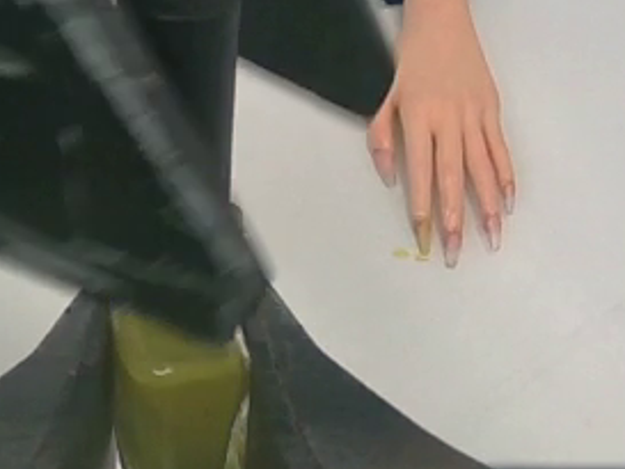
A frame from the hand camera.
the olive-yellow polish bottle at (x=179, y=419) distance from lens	0.109m
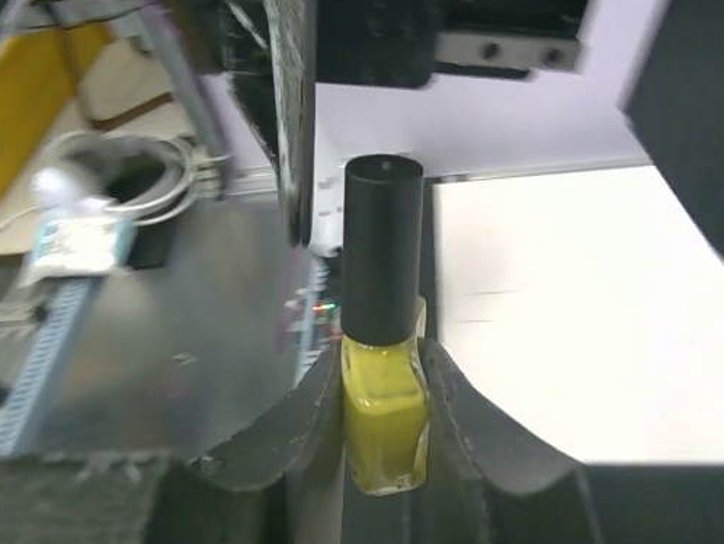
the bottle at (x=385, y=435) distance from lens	0.109m
